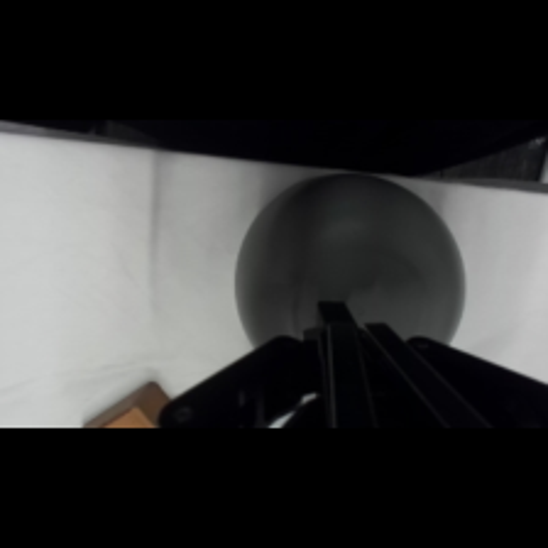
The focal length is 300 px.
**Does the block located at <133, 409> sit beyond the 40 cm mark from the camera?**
no

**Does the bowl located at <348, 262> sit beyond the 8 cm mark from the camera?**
yes

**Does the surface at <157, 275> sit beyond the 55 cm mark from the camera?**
no

